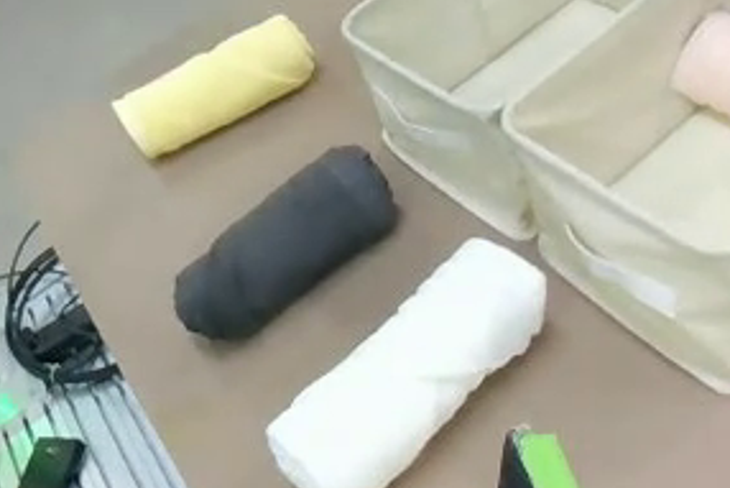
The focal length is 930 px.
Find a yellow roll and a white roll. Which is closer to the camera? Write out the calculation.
Yellow roll: at (259, 67), depth ≈ 96.9 cm
White roll: at (343, 440), depth ≈ 59.0 cm
Compare the depths: 59.0 < 96.9
Closer: white roll
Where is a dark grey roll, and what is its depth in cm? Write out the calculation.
Position in the image: (333, 210)
Opposite edges: (182, 323), (381, 175)
Size in pixels = √((381 − 182)² + (323 − 175)²) = 248 px
Physical size ≈ 20.7 cm
Distance = focal length × physical size / size in pixels = 930 × 20.7 / 248 = 77.6 cm
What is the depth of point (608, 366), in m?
0.62
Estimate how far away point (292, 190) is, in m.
0.78
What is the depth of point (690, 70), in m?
0.70
